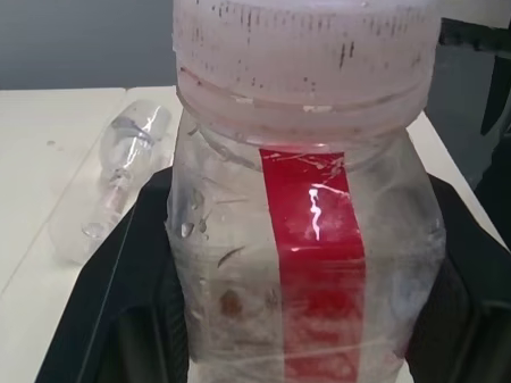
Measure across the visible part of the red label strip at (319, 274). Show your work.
Physical span ≈ 1.1 cm
Edge pixels: (281, 279), (366, 270)
Span in the image = sqrt((366 - 281)^2 + (279 - 270)^2) = 85 px
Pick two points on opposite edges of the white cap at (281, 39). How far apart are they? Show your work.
Physical span ≈ 3.6 cm
Edge pixels: (174, 39), (437, 39)
Span in the image = 437 - 174 = 263 px
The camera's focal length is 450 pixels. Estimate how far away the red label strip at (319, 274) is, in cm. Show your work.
Depth = focal length * physical span / span in the image = 450 * 1.1 / 85 = 5.8 cm
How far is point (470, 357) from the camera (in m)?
0.060
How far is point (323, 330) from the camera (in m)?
0.063
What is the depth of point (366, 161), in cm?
6.2
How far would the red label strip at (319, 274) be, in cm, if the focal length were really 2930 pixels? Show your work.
Depth = focal length * physical span / span in the image = 2930 * 1.1 / 85 = 37.9 cm
